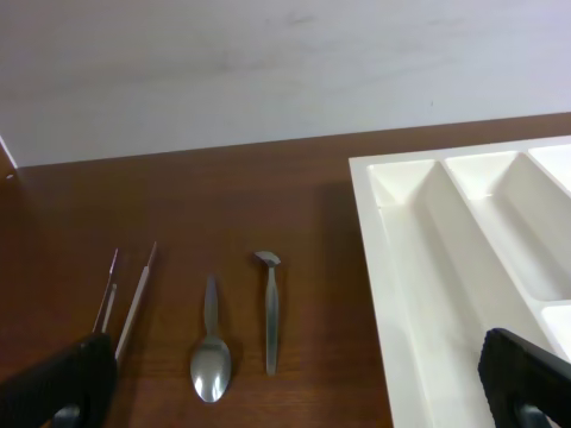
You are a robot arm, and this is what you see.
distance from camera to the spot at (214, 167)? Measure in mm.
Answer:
571mm or so.
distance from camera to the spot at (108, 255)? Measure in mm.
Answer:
423mm or so.
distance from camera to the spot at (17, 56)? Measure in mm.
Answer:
588mm or so.
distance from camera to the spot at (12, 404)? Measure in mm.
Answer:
65mm or so.
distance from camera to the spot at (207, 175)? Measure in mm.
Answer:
551mm or so.
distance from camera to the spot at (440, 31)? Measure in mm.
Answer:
520mm or so.
